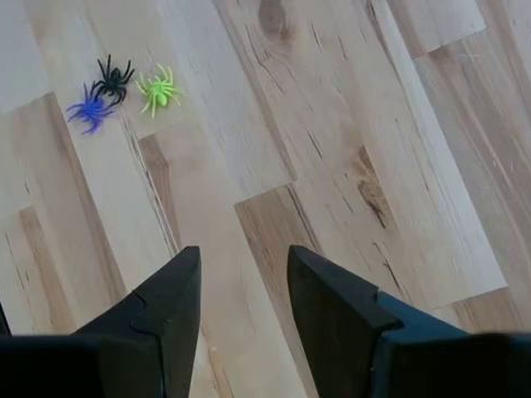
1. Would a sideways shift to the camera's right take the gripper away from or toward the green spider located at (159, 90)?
Away from.
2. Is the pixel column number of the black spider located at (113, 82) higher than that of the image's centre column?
No.
